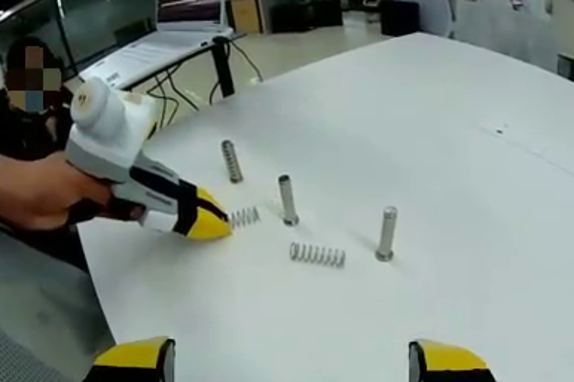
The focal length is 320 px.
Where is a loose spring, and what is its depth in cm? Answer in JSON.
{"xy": [318, 256], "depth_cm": 29.6}
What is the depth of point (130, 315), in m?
0.27
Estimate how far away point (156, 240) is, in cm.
34.5
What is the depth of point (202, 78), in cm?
325.9
